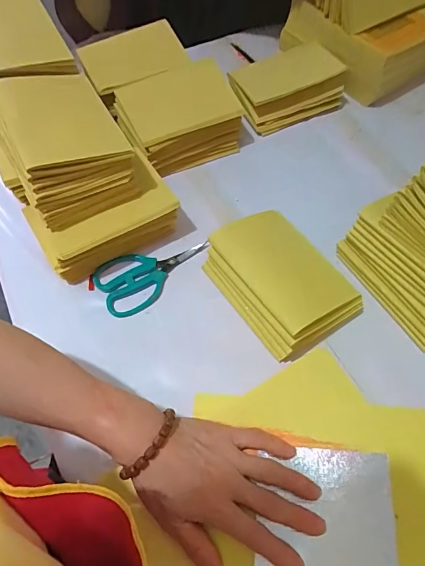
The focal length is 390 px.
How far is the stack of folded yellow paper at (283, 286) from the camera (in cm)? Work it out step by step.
Opposite edges: (232, 221), (326, 337)
Actual size across the view ≈ 18.1 cm
Size in the image = √((326 − 232)² + (337 − 221)²) = 149 px
Distance from the camera = focal length × actual size / size in the image = 390 × 18.1 / 149 = 47.4 cm
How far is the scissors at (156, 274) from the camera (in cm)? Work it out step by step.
Opposite edges: (108, 312), (209, 241)
Actual size across the view ≈ 15.9 cm
Size in the image = √((209 − 108)² + (312 − 241)²) = 123 px
Distance from the camera = focal length × actual size / size in the image = 390 × 15.9 / 123 = 50.4 cm
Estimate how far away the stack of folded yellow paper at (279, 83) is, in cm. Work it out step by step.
Opposite edges: (242, 107), (345, 66)
Actual size across the view ≈ 18.7 cm
Size in the image = √((345 − 242)² + (107 − 66)²) = 111 px
Distance from the camera = focal length × actual size / size in the image = 390 × 18.7 / 111 = 65.7 cm
